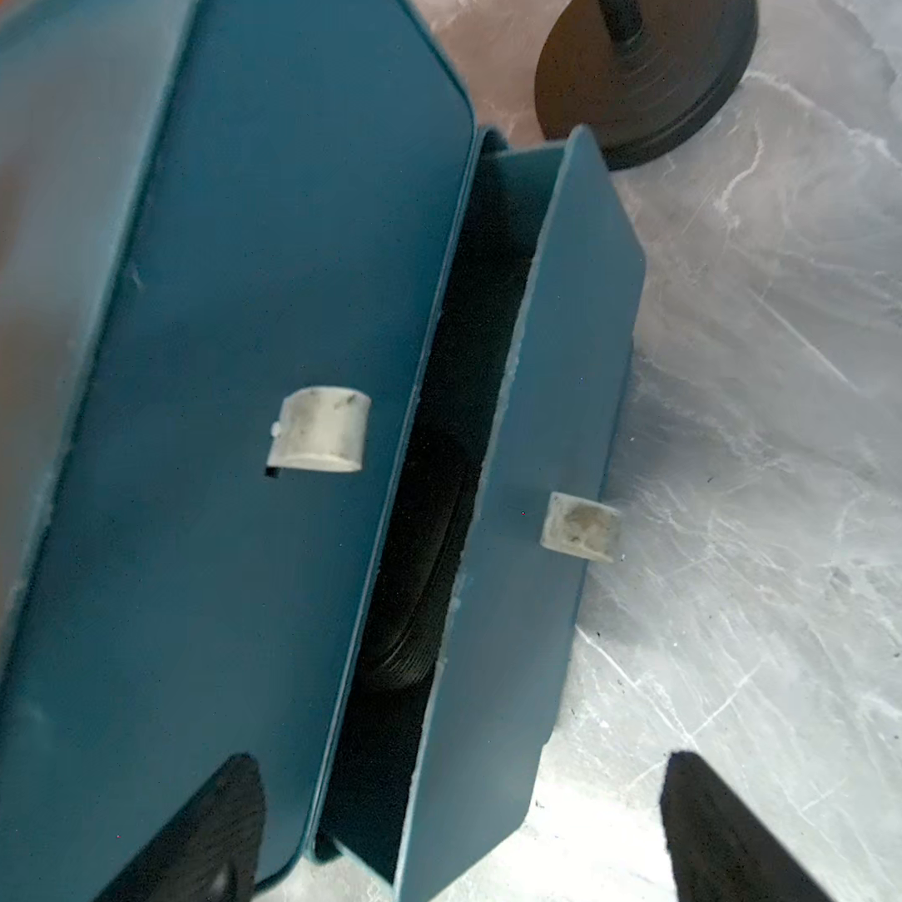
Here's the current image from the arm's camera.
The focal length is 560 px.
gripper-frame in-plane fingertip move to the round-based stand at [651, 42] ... 9 cm right, 14 cm up.
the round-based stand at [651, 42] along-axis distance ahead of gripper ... 28 cm.
